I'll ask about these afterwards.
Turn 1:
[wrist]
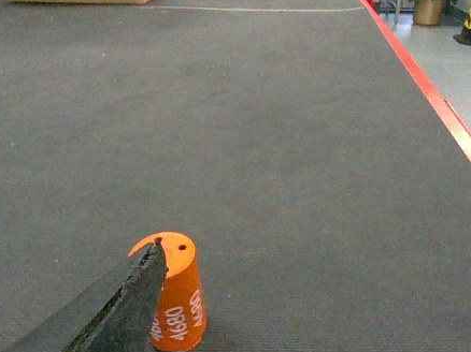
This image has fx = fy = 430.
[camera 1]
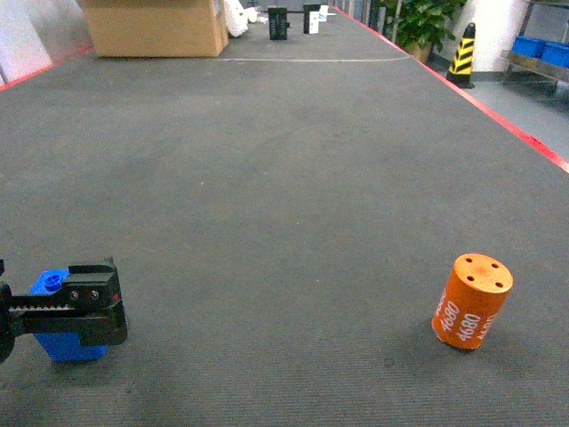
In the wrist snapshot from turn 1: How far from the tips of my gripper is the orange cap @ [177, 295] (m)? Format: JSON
{"value_m": 0.212}

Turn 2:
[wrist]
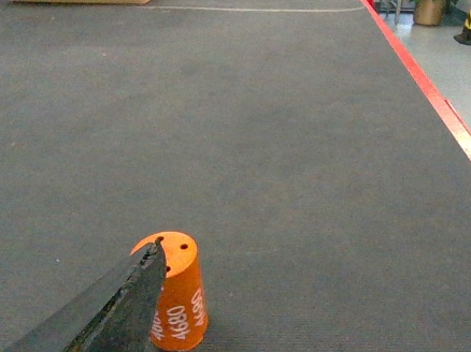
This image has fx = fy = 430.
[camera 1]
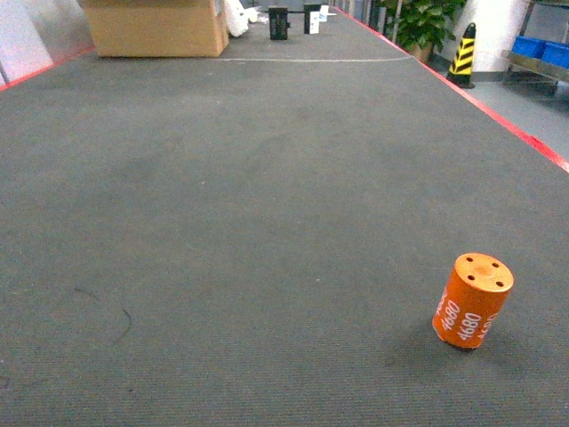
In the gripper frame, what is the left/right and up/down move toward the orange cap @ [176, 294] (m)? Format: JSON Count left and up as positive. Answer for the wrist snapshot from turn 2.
{"left_m": 0.085, "up_m": -0.151}

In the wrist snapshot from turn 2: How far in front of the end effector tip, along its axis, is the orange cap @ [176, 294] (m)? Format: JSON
{"value_m": 0.120}

